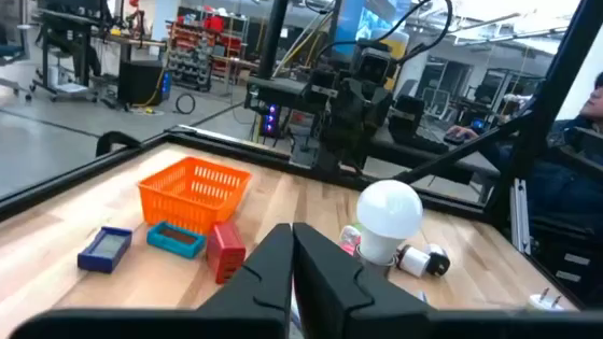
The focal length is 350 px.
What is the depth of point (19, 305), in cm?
29.1
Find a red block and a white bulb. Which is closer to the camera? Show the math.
Red block: at (226, 251), depth ≈ 36.0 cm
White bulb: at (389, 205), depth ≈ 30.6 cm
Compare the depths: 30.6 < 36.0
Answer: white bulb
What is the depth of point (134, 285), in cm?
34.2
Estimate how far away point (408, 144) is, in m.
1.030
